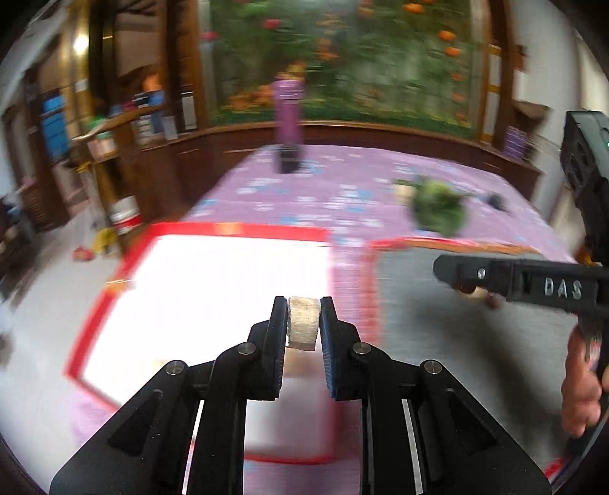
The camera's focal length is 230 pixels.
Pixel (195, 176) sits 56 inches from the camera.
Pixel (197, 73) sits 40 inches from the camera.
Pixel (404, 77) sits 41 inches from the camera.
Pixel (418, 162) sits 24 inches from the camera.
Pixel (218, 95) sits 47 inches from the camera.
